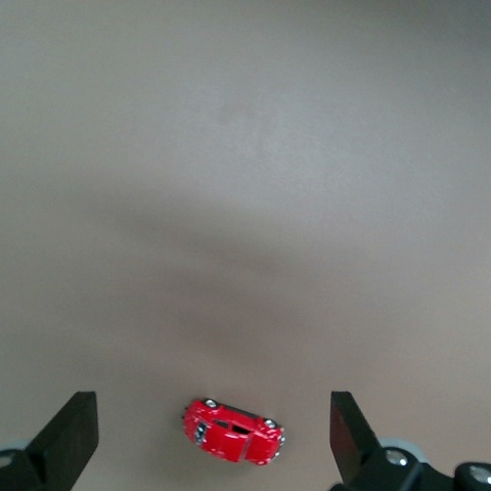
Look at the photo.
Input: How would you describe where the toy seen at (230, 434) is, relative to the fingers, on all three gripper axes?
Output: 0.1 cm right, 14.5 cm down, 22.4 cm forward.
